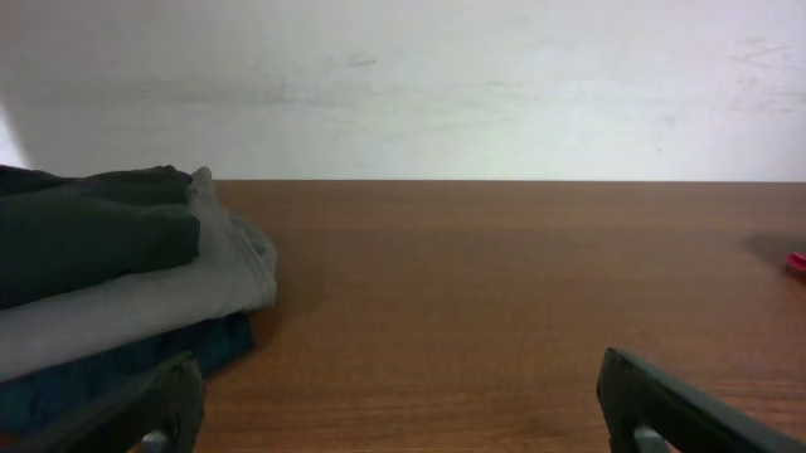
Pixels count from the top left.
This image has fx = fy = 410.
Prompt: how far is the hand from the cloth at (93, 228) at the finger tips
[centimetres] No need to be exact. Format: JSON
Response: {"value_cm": 28}

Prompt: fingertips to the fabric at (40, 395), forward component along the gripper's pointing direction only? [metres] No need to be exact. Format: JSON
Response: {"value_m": 0.11}

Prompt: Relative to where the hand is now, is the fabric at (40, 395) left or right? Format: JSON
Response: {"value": "left"}

